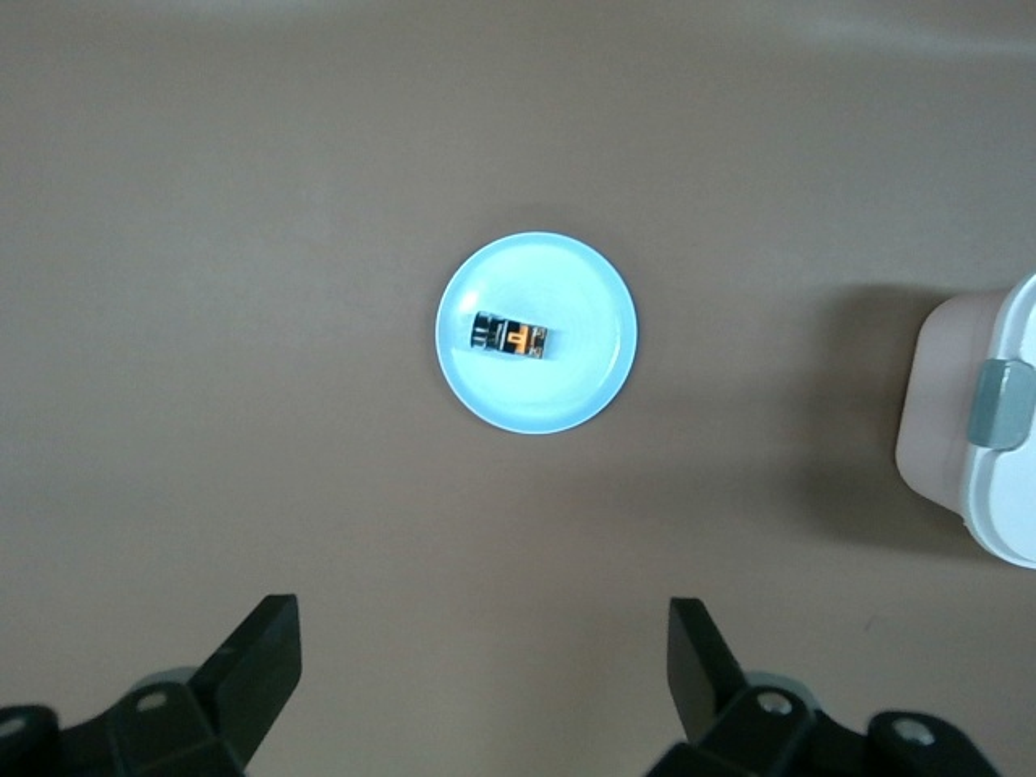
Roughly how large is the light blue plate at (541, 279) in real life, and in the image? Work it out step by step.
Real size ≈ 18.5 cm
Edge pixels: (536, 233), (536, 433)
Apparent size = 433 - 233 = 200 px
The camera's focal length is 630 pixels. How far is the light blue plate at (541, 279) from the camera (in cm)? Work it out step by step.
Distance from the camera = focal length * real size / apparent size = 630 * 18.5 / 200 = 58.3 cm
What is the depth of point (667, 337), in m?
0.60
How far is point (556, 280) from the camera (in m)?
0.59
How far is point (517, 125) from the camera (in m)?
0.58
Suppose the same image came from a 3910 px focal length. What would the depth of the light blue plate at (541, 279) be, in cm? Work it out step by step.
Distance from the camera = focal length * real size / apparent size = 3910 * 18.5 / 200 = 361.7 cm
